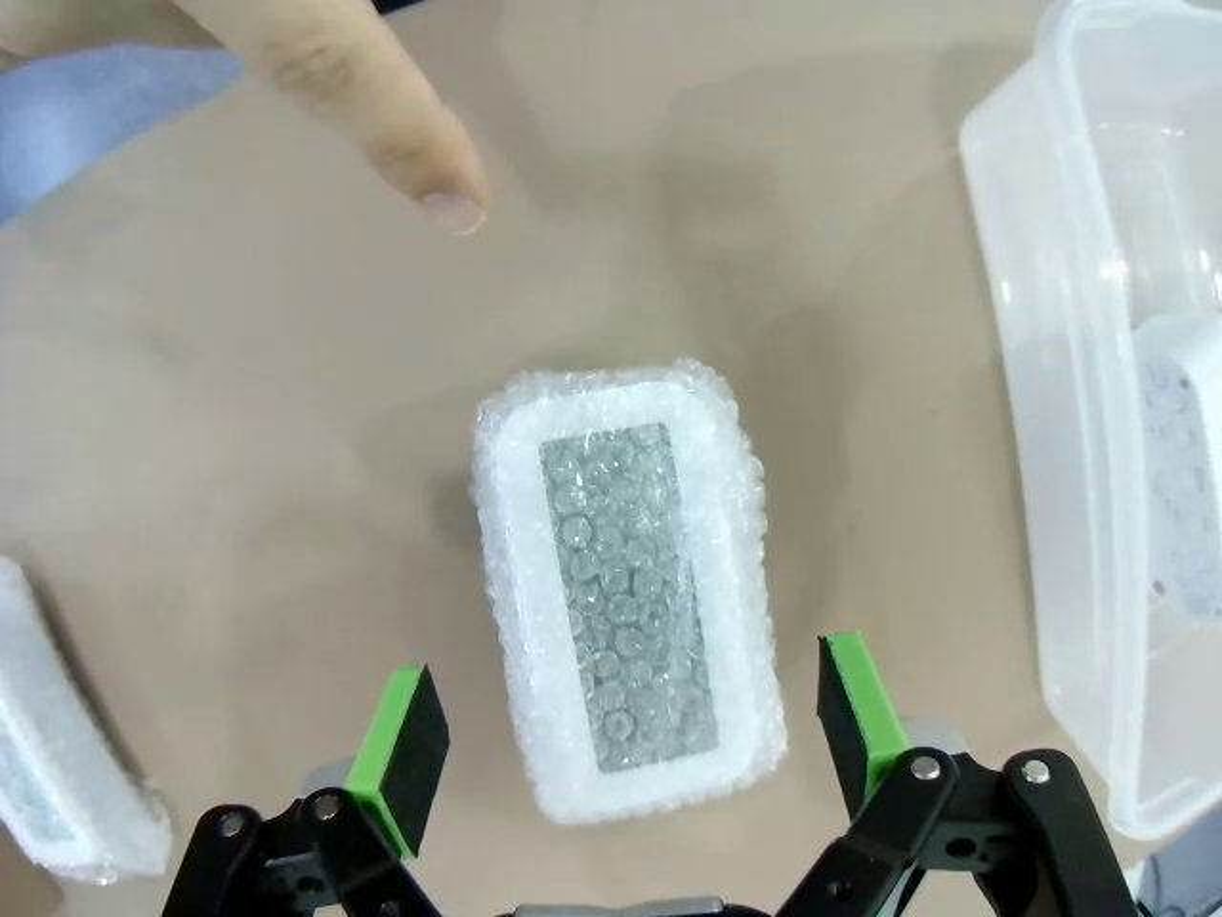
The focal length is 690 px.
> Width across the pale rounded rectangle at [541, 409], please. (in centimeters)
The real-world width of the pale rounded rectangle at [541, 409] is close to 8.5 cm.
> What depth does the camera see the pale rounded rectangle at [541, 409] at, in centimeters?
Seen from the camera, the pale rounded rectangle at [541, 409] lies at a depth of 20.4 cm.
